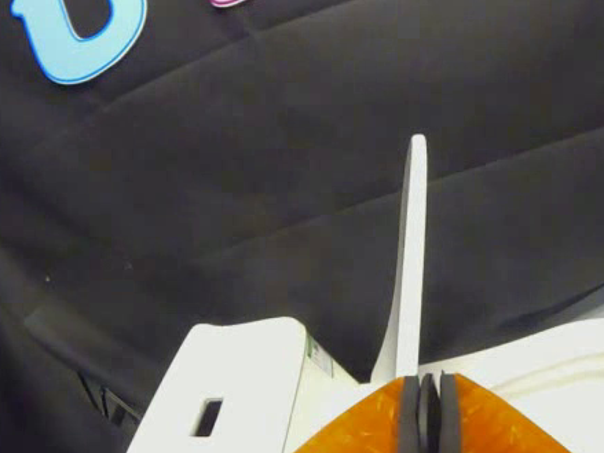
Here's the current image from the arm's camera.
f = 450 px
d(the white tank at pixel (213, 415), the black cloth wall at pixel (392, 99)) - 0.582 meters.
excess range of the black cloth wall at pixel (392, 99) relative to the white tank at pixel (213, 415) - 0.233 meters.
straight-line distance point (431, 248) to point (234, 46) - 0.545 meters.
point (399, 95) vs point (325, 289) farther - Point (325, 289).
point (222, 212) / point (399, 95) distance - 0.403 meters.
